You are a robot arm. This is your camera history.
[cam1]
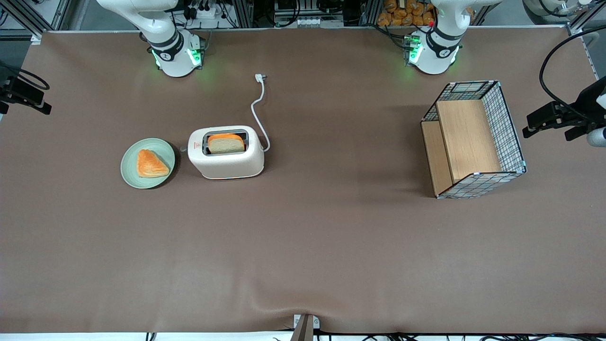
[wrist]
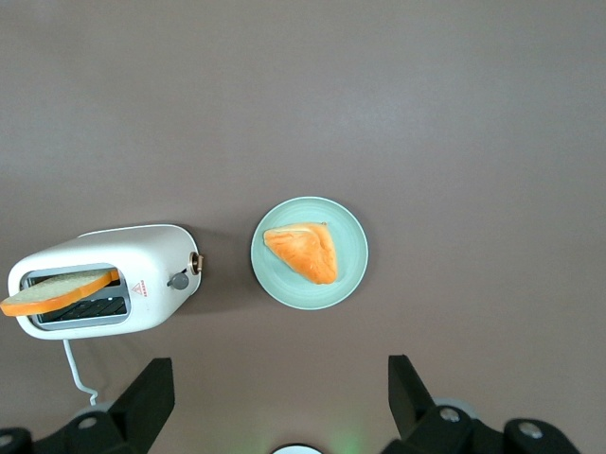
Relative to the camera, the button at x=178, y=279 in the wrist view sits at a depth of 508 millimetres.
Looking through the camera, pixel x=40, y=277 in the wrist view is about 509 millimetres away.
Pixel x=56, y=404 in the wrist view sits 717 millimetres from the camera.
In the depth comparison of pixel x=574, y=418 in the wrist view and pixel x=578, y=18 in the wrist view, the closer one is pixel x=578, y=18 in the wrist view.
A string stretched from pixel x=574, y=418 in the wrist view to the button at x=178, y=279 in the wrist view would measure 777 millimetres.
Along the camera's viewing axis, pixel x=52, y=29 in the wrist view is 593 millimetres out.
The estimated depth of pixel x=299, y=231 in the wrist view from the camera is 606 millimetres.
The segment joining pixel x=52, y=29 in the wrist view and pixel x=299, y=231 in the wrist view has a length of 523 millimetres.
